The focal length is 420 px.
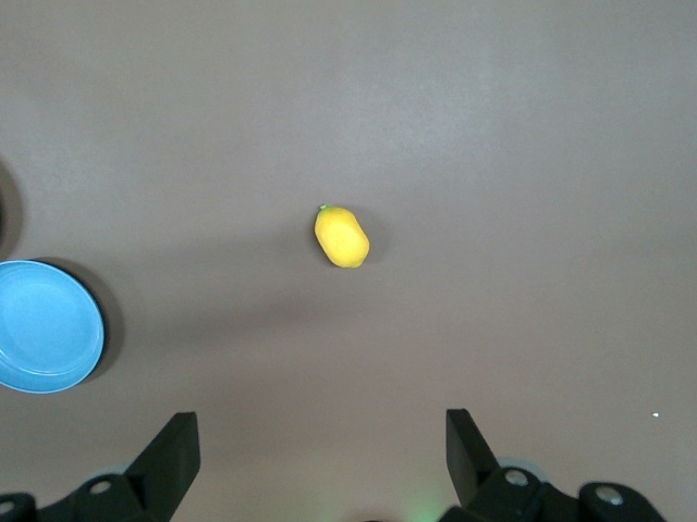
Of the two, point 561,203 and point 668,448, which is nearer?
point 561,203

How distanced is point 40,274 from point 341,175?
444mm

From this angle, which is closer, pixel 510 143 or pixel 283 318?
pixel 510 143

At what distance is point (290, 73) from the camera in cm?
54.6

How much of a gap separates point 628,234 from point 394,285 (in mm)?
340

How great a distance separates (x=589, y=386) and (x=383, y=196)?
43.1 centimetres

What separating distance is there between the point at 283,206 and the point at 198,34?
243mm

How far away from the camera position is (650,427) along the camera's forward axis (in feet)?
2.153

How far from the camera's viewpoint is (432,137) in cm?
56.4

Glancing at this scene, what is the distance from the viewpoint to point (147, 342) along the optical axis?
2.035 feet

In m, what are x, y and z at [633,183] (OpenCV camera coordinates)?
(0.391, -0.110, 0.578)

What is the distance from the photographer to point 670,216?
58.9 centimetres

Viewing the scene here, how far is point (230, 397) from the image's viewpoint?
0.640 m

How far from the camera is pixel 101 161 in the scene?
1.860ft

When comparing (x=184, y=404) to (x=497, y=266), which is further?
(x=184, y=404)

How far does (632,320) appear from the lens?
2.032 ft

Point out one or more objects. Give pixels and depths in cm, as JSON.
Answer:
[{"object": "blue plate", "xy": [44, 325], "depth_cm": 60.5}, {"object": "yellow lemon", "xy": [343, 236], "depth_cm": 53.5}]

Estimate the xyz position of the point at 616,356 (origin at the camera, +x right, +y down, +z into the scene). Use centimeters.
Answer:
(40.2, 14.1, 63.1)
